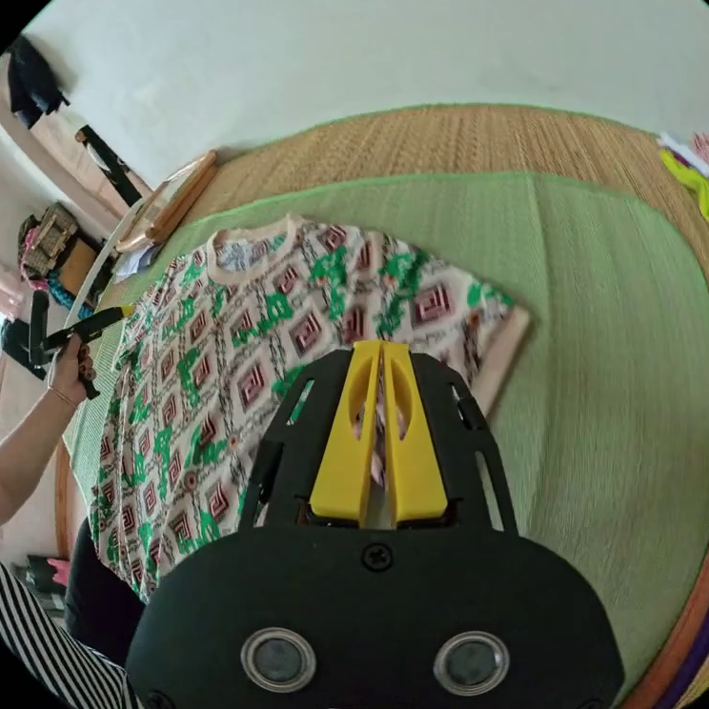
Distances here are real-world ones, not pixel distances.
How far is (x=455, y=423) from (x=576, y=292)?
0.696 feet

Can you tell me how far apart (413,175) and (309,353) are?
27.4 cm

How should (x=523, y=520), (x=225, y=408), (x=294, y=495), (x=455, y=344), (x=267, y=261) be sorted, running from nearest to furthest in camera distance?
1. (x=294, y=495)
2. (x=523, y=520)
3. (x=455, y=344)
4. (x=225, y=408)
5. (x=267, y=261)

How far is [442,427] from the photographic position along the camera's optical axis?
77 millimetres

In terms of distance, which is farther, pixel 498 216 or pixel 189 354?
pixel 189 354

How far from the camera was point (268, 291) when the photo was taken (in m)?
0.330

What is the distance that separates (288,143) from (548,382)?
71.3 cm

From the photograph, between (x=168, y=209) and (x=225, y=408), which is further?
(x=168, y=209)

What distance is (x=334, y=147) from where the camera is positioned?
0.426 meters

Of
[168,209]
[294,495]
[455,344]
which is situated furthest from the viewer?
[168,209]

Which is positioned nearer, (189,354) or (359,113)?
(189,354)

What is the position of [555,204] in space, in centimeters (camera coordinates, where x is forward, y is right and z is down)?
(21.9, 22.3, -17.1)

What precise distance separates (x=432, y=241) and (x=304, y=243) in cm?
16.8

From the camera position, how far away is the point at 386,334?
24.3cm

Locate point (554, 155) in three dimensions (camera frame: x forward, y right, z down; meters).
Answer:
(0.245, 0.274, -0.282)

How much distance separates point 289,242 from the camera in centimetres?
34.7

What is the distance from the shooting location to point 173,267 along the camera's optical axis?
48.8 centimetres

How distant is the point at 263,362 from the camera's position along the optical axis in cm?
29.0

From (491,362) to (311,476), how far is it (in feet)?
0.586

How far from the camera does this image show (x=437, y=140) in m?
0.330

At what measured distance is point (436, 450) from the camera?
0.071 m

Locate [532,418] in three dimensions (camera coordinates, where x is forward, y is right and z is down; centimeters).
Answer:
(16.9, 13.2, 4.9)

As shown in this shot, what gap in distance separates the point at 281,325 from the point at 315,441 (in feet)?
0.797
